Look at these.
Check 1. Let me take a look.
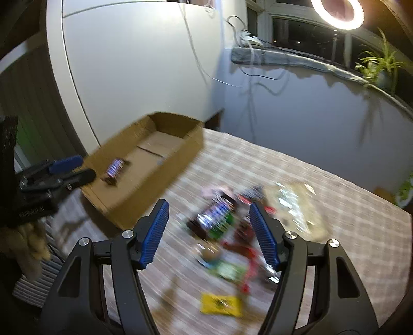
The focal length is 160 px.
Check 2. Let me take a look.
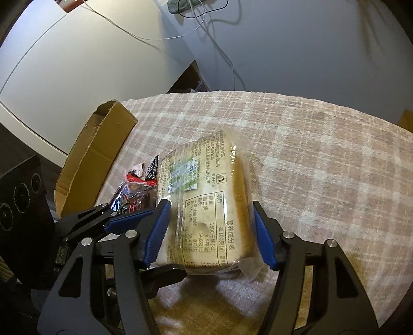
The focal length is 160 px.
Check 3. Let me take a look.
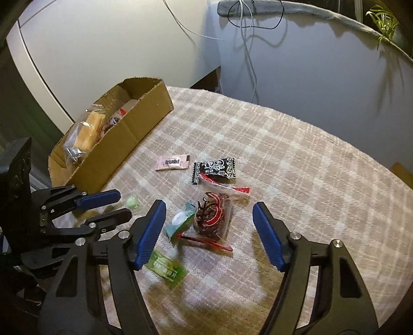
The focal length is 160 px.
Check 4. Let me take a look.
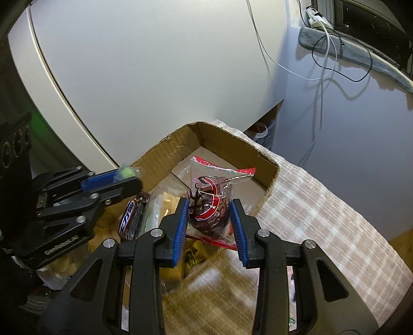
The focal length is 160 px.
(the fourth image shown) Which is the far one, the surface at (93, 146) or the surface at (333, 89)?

the surface at (333, 89)

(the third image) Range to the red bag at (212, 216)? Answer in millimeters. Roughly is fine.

around 132 mm

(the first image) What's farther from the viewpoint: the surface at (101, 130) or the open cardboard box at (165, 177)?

the surface at (101, 130)

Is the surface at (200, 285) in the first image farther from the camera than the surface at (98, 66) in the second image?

no

